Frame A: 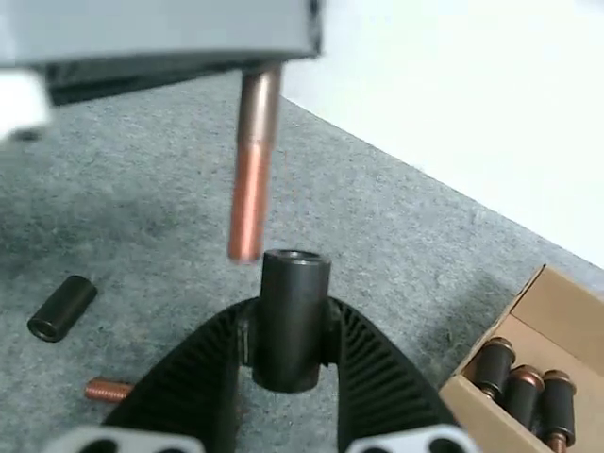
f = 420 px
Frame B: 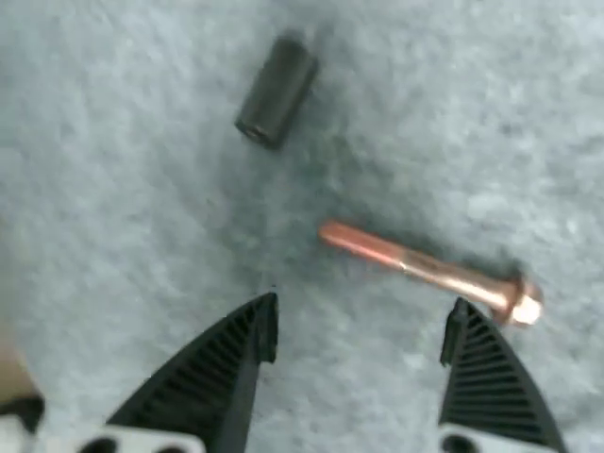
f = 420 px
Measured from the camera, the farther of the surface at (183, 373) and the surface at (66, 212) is the surface at (66, 212).
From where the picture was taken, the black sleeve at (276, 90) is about 14.6 centimeters away.
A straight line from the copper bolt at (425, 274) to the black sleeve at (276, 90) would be 8.1 centimeters long.
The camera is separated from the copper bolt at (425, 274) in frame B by 14.4 centimeters.
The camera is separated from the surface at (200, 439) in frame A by 7.6 centimeters.
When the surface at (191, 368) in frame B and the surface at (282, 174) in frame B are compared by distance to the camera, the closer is the surface at (191, 368) in frame B.
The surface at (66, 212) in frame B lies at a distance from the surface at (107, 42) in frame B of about 6.6 centimeters.
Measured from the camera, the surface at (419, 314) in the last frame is 14.8 centimeters away.
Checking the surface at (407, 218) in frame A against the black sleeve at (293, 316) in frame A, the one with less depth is the black sleeve at (293, 316) in frame A.
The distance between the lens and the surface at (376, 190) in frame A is 42.6 centimeters.
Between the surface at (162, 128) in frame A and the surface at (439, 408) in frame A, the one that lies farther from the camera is the surface at (162, 128) in frame A.
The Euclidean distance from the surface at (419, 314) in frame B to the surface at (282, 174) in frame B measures 7.0 centimeters.
